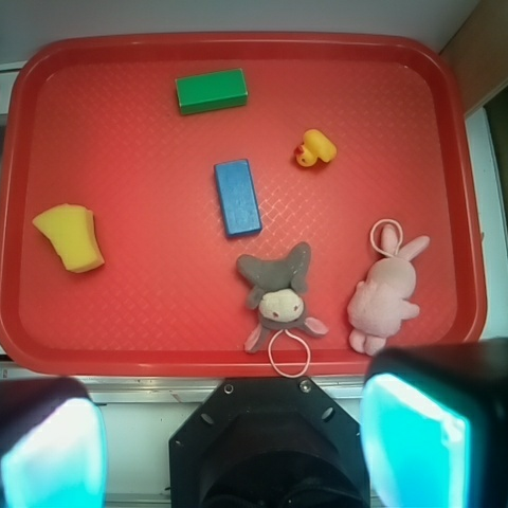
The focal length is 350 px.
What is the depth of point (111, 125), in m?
0.328
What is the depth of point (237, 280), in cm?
31.4
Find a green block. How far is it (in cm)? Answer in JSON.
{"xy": [212, 90], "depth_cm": 32.4}
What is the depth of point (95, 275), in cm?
31.2
